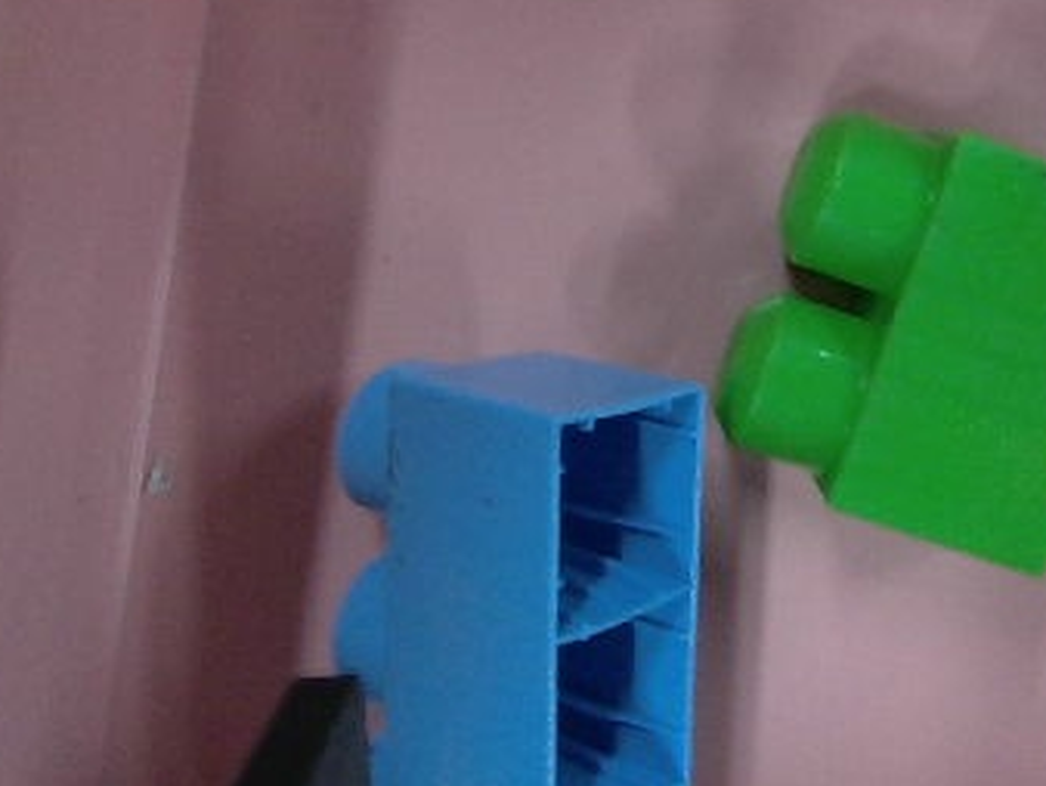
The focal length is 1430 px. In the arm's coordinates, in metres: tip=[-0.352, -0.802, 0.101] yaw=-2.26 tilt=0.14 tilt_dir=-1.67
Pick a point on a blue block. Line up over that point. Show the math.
Blue block: at (521, 623)
Going straight down, the gripper lands at: (713, 475)
Gap right in the picture ≈ -0.034 m
Gap up in the picture ≈ -0.005 m
Picture right, in the arm's axes = (cos(yaw), sin(yaw)) = (cos(-2.26), sin(-2.26)) = (-0.636, -0.772)
Picture up, in the arm's axes = (-sin(yaw), cos(yaw)) = (0.772, -0.636)
Move = gap right · picture right + gap up · picture up = -0.034 · (-0.636, -0.772) + (-0.005) · (0.772, -0.636) = (0.018, 0.029) m
Target = tip + move = (-0.352, -0.802) + (0.018, 0.029) = (-0.334, -0.773) m
Distance to move = √(0.018² + 0.029²) = 0.034 m
Lined up before moving (within 0.02 m)? 0.034 ≥ 0.02, so no
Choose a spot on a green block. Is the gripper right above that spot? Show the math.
Green block: at (939, 400)
Going straight down, the gripper lands at: (713, 475)
Gap right in the picture ≈ 0.032 m
Gap up in the picture ≈ 0.019 m
Picture right, in the arm's axes = (cos(yaw), sin(yaw)) = (cos(-2.26), sin(-2.26)) = (-0.636, -0.772)
Picture up, in the arm's axes = (-sin(yaw), cos(yaw)) = (0.772, -0.636)
Move = gap right · picture right + gap up · picture up = 0.032 · (-0.636, -0.772) + 0.019 · (0.772, -0.636) = (-0.006, -0.037) m
Target = tip + move = (-0.352, -0.802) + (-0.006, -0.037) = (-0.358, -0.839) m
Distance to move = √((-0.006)² + (-0.037)²) = 0.037 m
Lined up (within 0.02 m)? 0.037 ≥ 0.02, so no
